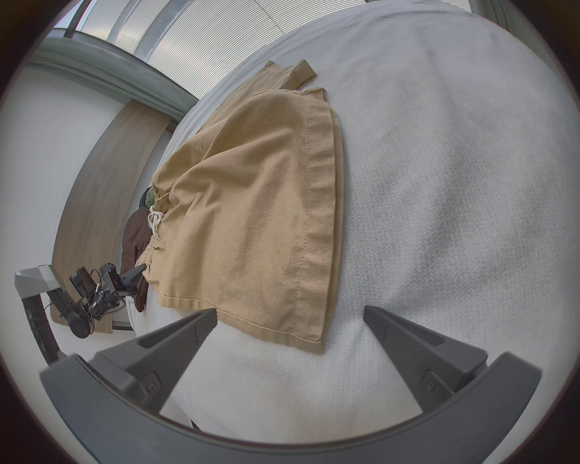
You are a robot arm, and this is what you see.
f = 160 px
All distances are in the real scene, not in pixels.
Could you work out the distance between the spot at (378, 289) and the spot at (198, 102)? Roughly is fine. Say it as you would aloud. One thousand three hundred twenty-two millimetres
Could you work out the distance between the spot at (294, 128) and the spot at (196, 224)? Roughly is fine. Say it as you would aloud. One hundred forty-nine millimetres
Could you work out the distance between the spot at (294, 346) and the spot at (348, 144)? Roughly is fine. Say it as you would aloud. One hundred forty-three millimetres
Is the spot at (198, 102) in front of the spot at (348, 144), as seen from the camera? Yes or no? No
